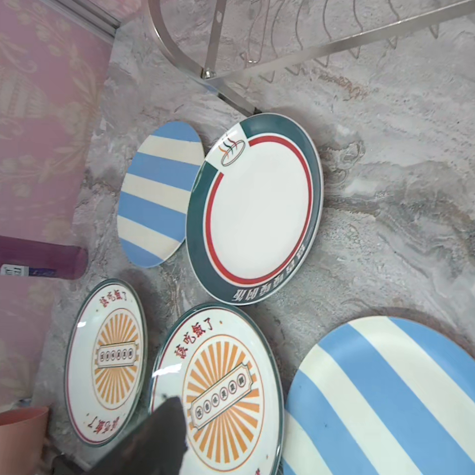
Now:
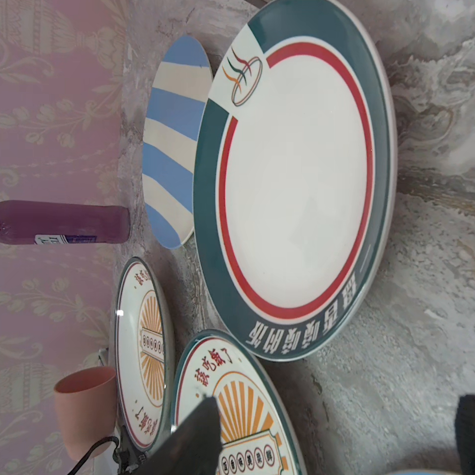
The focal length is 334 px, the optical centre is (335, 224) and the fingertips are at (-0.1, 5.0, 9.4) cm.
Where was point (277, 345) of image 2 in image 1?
[255, 295]
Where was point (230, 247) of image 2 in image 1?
[214, 252]
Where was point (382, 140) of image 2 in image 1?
[317, 182]
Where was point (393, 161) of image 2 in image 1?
[322, 191]
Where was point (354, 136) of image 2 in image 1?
[301, 182]
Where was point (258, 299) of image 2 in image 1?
[237, 278]
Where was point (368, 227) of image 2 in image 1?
[310, 219]
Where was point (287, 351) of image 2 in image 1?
[263, 294]
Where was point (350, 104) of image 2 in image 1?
[299, 167]
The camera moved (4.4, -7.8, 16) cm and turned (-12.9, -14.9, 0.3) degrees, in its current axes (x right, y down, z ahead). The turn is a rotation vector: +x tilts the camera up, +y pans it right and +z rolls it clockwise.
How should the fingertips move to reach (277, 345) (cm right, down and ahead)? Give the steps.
In image 1: (255, 295)
Lens distortion: small
Without the rotation = (255, 295) rotated by (12.9, 14.9, -0.3) degrees = (345, 218)
Shift in y = 218 - 345 = -127 px
Pixels from centre = 218 - 224 = -6 px
Depth = (focal length · move down - pixels from centre · move ahead) / shift = (334 · (-7.8) - (-6) · 16) / (-127) = (-2605.2 - (-96)) / (-127) = -2509.2 / (-127) = 19.8 cm
Right of the camera ≈ -3.5 cm
Down from the camera ≈ 6.7 cm
From the fingertips = (right, down, depth) - fingertips = (-3.5, 6.7, 19.8) - (-0.1, 5.0, 9.4) = (-3.4, 1.7, 10.4) cm
If I closed now, would that point be between the fingertips? no
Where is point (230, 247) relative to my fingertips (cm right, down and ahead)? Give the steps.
In image 1: (214, 252)
Lens distortion: small
Without the rotation = (214, 252) rotated by (12.9, 14.9, -0.3) degrees = (306, 177)
Shift in x = 306 - 230 = 76 px
Pixels from centre = 306 - 335 = -29 px
Depth = (focal length · move right - pixels from centre · move ahead) / shift = (334 · 4.4 - (-29) · 16) / 76 = (1469.6 - (-464)) / 76 = 1933.6 / 76 = 25.4 cm
Right of the camera = (x - centre x) · depth / focal length = (230 - 335) · 25.4 / 334 = -8.0 cm
Down from the camera = (y - centre y) · depth / focal length = (247 - 224) · 25.4 / 334 = 1.7 cm
From the fingertips = (right, down, depth) - fingertips = (-8.0, 1.7, 25.4) - (-0.1, 5.0, 9.4) = (-7.9, -3.3, 16.0) cm
If I closed now, would that point be between the fingertips? no
